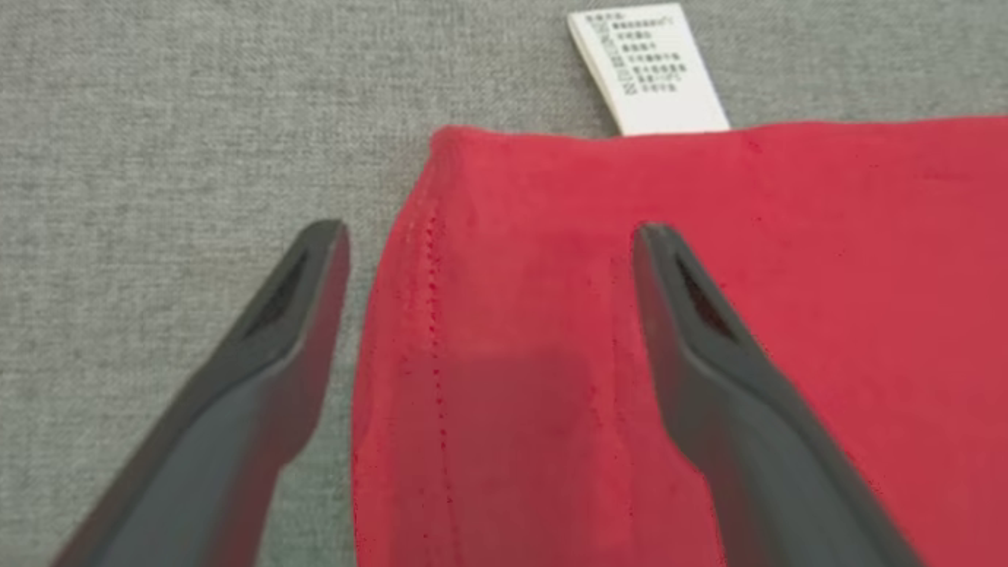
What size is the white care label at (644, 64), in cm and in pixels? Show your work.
Actual span ≈ 2.8 cm
Endpoints: (620, 7), (673, 133)
Span in pixels = sqrt((673 - 620)^2 + (133 - 7)^2) = 137 px
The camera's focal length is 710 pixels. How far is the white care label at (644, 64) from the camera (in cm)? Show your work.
Depth = focal length * actual span / span in pixels = 710 * 2.8 / 137 = 14.5 cm
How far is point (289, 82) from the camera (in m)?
0.139
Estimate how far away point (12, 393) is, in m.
0.122
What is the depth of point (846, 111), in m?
0.148
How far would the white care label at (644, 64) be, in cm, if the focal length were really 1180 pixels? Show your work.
Depth = focal length * actual span / span in pixels = 1180 * 2.8 / 137 = 24.1 cm
